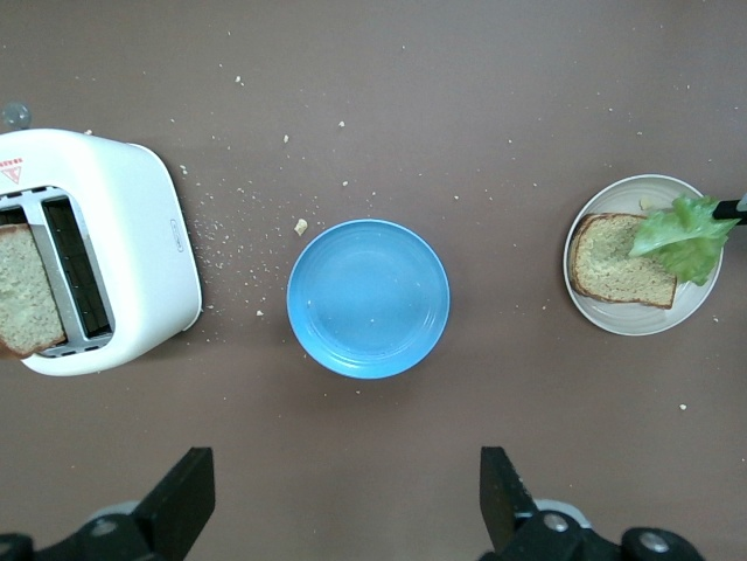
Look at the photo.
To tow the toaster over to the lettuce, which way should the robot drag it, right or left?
right

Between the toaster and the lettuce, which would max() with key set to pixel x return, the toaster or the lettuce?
the lettuce

